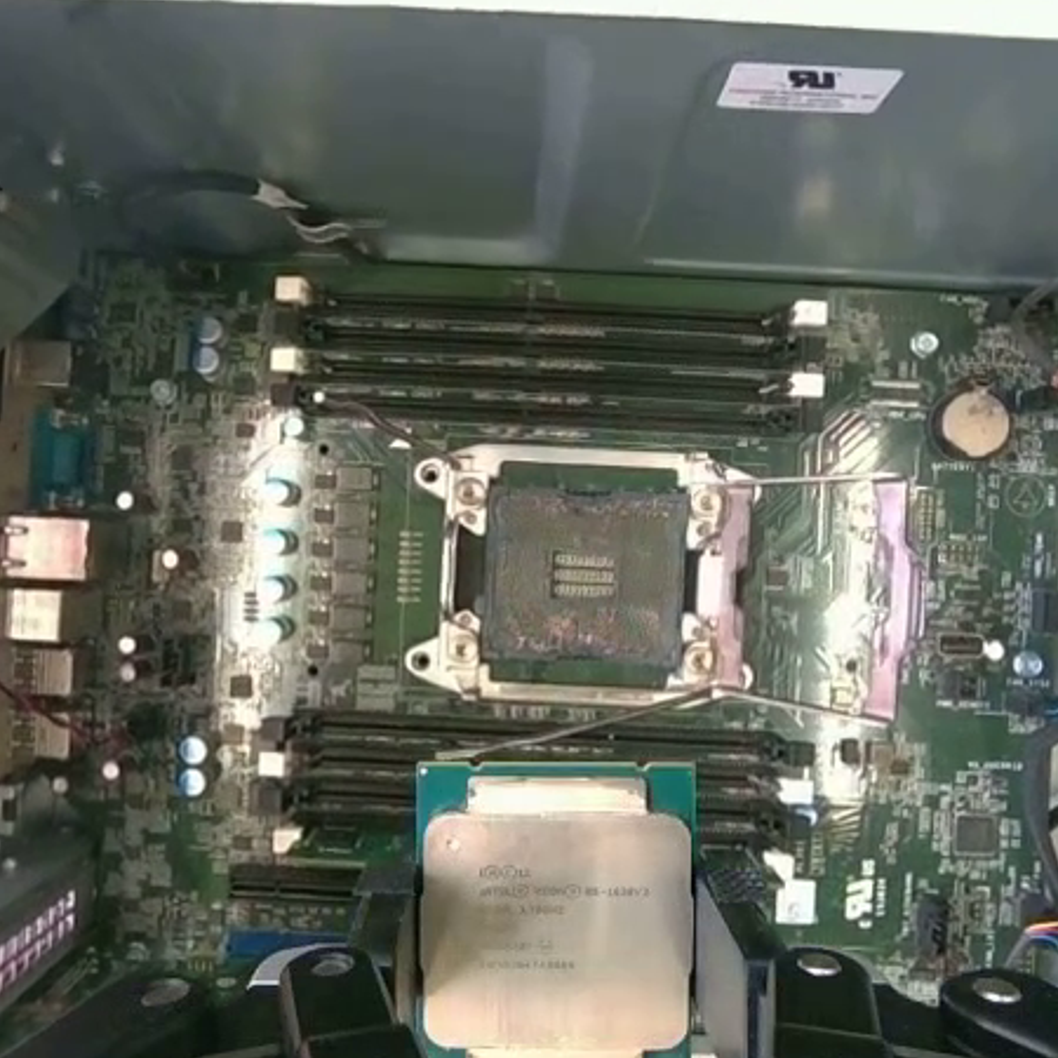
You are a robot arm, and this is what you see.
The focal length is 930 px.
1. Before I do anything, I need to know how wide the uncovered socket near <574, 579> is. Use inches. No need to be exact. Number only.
3
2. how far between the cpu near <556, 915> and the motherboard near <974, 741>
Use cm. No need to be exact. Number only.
19
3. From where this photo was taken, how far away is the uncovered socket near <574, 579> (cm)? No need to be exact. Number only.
28
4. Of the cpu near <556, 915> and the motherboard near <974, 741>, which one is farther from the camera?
motherboard
